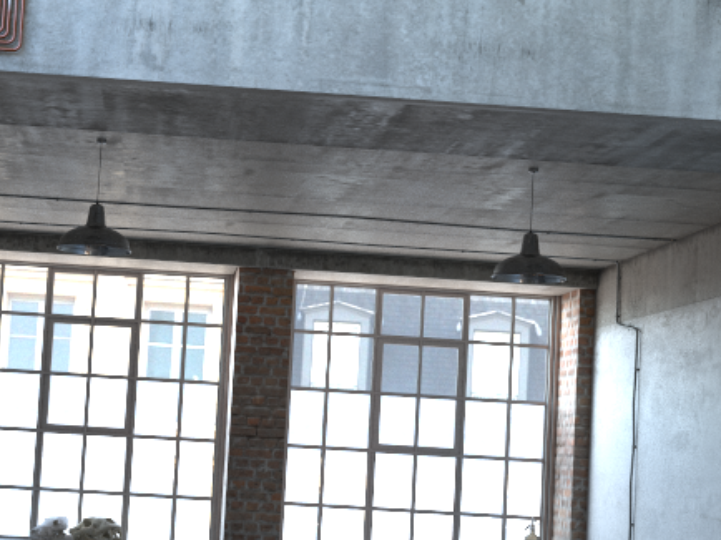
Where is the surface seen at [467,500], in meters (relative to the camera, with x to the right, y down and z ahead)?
(1.11, 2.42, 15.52)

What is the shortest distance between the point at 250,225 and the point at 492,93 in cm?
690

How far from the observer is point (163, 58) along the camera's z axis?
6352mm

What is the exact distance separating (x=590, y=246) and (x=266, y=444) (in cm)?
367

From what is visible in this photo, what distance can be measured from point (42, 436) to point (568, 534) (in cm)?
543

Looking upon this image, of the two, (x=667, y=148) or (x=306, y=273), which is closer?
(x=667, y=148)

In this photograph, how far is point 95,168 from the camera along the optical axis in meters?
10.9

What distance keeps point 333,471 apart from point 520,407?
2096mm

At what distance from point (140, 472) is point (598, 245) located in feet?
17.1

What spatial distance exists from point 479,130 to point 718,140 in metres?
1.10

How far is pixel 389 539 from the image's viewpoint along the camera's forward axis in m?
15.4

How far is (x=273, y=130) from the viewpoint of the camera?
7209 millimetres

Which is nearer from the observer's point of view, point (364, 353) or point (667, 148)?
point (667, 148)

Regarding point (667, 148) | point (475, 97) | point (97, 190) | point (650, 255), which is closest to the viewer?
point (475, 97)

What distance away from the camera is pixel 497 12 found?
6586 mm

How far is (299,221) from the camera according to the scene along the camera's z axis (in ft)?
42.5

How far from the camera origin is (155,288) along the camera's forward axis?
15.3m

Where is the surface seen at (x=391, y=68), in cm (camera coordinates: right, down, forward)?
(13, -87, 649)

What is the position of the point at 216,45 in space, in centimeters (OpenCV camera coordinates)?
(-62, -97, 639)

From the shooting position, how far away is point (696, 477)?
39.6 feet

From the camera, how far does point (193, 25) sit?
21.0ft

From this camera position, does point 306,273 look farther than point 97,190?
Yes

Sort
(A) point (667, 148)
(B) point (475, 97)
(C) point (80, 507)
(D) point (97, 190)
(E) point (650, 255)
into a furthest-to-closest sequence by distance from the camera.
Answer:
1. (C) point (80, 507)
2. (E) point (650, 255)
3. (D) point (97, 190)
4. (A) point (667, 148)
5. (B) point (475, 97)
